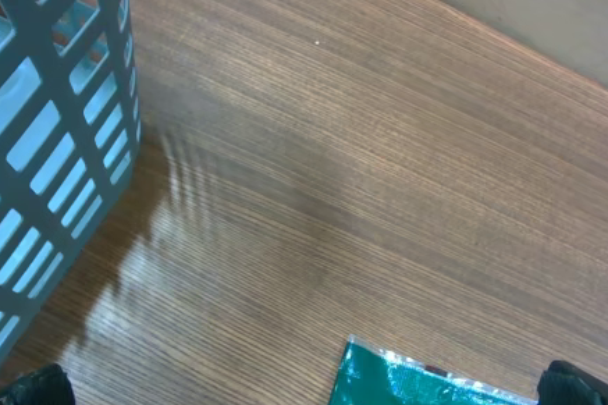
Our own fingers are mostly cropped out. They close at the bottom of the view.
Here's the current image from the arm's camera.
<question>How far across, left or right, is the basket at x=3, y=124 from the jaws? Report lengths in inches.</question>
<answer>left: 3.9</answer>
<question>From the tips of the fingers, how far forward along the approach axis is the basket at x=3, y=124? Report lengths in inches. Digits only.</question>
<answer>2.9</answer>
